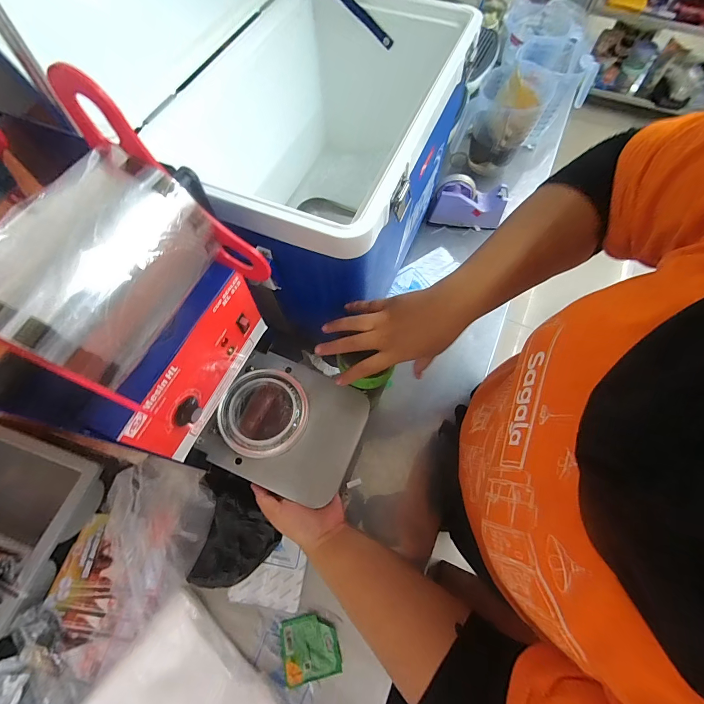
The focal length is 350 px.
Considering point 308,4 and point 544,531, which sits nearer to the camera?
point 544,531

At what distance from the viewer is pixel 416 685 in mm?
325

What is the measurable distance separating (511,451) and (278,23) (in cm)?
74.9

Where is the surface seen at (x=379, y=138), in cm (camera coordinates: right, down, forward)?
(6.0, -46.8, 76.2)

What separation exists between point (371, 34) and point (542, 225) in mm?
494

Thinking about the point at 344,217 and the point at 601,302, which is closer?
the point at 601,302

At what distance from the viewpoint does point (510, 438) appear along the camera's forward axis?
290mm

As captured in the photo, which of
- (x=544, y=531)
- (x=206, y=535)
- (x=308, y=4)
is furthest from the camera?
(x=308, y=4)

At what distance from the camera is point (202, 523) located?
0.499 metres

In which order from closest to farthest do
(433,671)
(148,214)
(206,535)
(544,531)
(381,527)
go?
(148,214)
(544,531)
(433,671)
(206,535)
(381,527)

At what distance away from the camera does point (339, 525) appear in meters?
0.435

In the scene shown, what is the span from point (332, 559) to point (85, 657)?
397mm

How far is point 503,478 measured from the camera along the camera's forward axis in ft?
0.921

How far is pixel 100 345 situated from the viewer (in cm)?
20.3

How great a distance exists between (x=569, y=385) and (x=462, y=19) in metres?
0.615

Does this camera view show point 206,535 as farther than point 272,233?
Yes

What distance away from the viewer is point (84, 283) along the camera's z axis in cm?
19.3

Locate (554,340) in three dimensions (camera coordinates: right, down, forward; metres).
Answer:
(0.169, -0.010, 0.289)

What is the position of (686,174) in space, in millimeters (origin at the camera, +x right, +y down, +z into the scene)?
(261, -139, 272)

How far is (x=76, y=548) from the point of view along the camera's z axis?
1.785ft

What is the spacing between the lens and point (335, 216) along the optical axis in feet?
2.408

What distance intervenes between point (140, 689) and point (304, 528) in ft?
1.018

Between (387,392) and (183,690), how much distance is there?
20.25 inches
